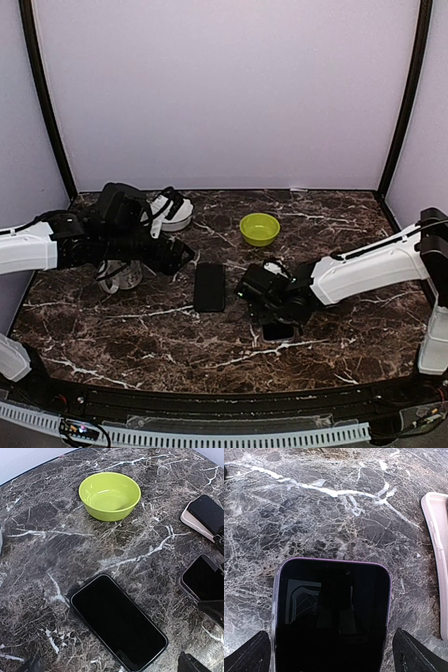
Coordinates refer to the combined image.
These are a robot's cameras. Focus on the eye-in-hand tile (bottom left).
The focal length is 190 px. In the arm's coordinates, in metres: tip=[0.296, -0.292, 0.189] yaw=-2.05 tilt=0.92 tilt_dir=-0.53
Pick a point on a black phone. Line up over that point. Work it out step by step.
Black phone: pixel (118, 622)
Going straight down, the gripper lands at: (102, 665)
Offset right in the image ≈ 0.024 m
Offset up in the image ≈ 0.061 m
Image right, in the arm's axes = (cos(yaw), sin(yaw)) = (cos(-2.05), sin(-2.05)) = (-0.461, -0.887)
Image up, in the arm's axes = (-sin(yaw), cos(yaw)) = (0.887, -0.461)
Move = offset right × image right + offset up × image up = 0.024 × (-0.461, -0.887) + 0.061 × (0.887, -0.461) = (0.043, -0.049) m
Target = tip + move = (0.296, -0.292) + (0.043, -0.049) = (0.339, -0.341) m
Length of the move = √(0.043² + (-0.049)²) = 0.065 m
Lined up before the move (within 0.02 m)? 0.065 ≥ 0.02, so no
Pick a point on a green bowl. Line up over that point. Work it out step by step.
Green bowl: pixel (110, 496)
Going straight down, the gripper lands at: (102, 665)
Offset right in the image ≈ 0.016 m
Offset up in the image ≈ 0.306 m
Image right, in the arm's axes = (cos(yaw), sin(yaw)) = (cos(-2.05), sin(-2.05)) = (-0.461, -0.887)
Image up, in the arm's axes = (-sin(yaw), cos(yaw)) = (0.887, -0.461)
Move = offset right × image right + offset up × image up = 0.016 × (-0.461, -0.887) + 0.306 × (0.887, -0.461) = (0.264, -0.155) m
Target = tip + move = (0.296, -0.292) + (0.264, -0.155) = (0.560, -0.447) m
Length of the move = √(0.264² + (-0.155)²) = 0.306 m
Lined up before the move (within 0.02 m)? 0.306 ≥ 0.02, so no
